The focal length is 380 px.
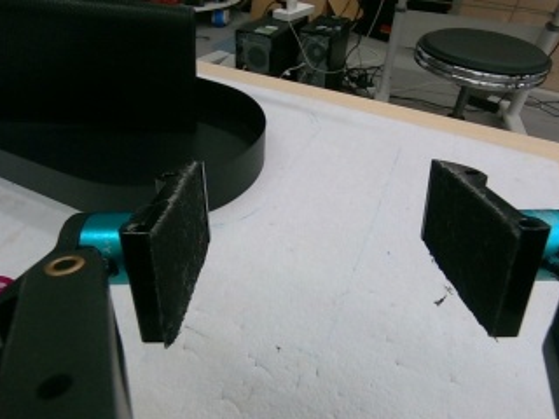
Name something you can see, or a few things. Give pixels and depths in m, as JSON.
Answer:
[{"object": "tray wall", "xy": [229, 145], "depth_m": 0.307}]

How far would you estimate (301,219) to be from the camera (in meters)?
0.245

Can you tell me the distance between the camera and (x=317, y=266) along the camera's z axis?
0.215 metres

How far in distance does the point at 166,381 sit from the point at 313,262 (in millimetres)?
97

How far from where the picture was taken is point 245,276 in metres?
0.208

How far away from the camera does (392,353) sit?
17.6cm

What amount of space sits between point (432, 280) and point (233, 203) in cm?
13.2

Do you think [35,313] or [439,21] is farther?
[439,21]

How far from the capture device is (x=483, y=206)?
0.264 feet

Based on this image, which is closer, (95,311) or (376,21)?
(95,311)

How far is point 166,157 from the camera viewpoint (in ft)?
0.955

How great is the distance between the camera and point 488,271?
0.259ft

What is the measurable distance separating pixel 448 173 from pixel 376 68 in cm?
210.2

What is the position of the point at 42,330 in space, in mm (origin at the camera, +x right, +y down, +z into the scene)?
(-36, 18, 58)

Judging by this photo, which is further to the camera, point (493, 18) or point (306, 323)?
point (493, 18)

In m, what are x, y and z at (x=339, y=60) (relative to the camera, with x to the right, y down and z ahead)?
(0.280, -0.693, 1.753)

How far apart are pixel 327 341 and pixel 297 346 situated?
0.015m

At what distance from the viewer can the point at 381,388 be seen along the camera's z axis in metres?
0.164
